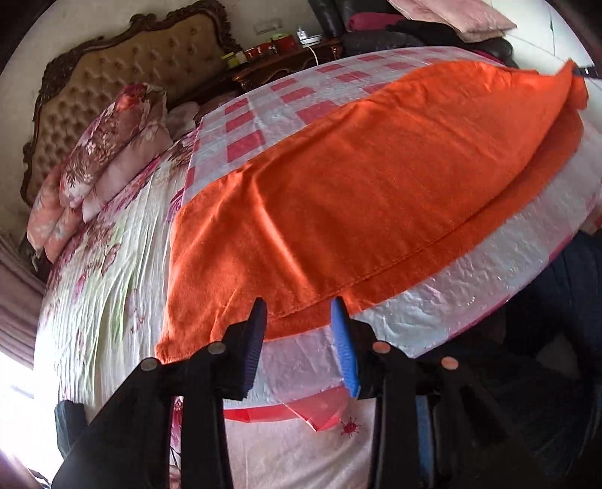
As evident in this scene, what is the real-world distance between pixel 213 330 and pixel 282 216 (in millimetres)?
102

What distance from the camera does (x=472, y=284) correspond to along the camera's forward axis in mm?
117

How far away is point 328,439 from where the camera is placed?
0.610 feet

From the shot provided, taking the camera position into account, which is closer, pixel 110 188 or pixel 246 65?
pixel 110 188

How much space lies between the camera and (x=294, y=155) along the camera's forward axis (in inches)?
8.80

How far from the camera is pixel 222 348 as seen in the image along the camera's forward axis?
0.076 metres

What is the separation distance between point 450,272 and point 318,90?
362 millimetres

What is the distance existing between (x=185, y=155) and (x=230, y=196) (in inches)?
25.16

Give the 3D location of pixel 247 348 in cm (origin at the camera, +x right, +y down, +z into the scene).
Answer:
(-2.0, 3.7, 8.0)

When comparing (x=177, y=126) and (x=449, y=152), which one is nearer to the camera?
(x=449, y=152)

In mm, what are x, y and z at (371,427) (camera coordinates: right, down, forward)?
(77, 192, 184)

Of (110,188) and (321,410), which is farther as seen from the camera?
(110,188)

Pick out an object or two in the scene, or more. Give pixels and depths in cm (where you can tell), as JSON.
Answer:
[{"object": "checked cloth", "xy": [263, 109], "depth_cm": 35.5}, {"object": "tufted headboard", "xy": [124, 71]}]

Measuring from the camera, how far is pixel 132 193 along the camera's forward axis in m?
0.735

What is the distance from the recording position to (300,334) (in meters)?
0.139

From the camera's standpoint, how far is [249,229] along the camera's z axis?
19.1 centimetres

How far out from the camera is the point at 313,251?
0.161 m

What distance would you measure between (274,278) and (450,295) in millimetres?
118
